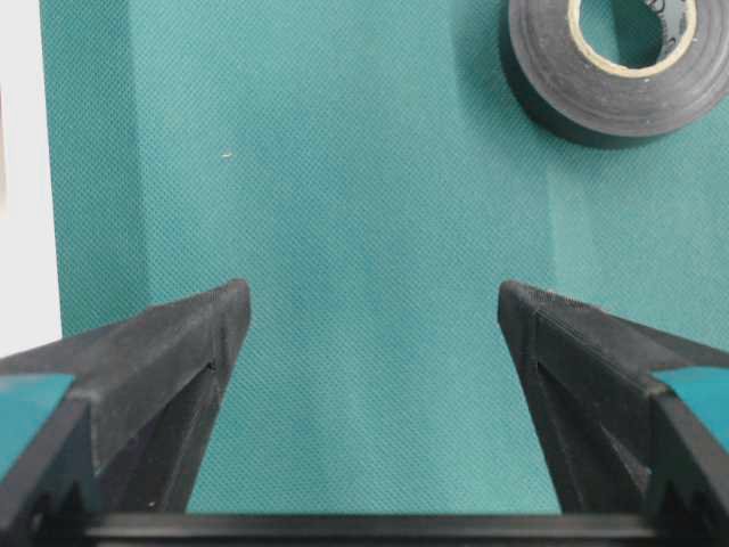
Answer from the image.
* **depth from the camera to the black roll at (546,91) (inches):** 7.9
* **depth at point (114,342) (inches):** 4.6
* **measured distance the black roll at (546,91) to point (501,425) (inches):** 3.8
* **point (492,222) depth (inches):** 8.6
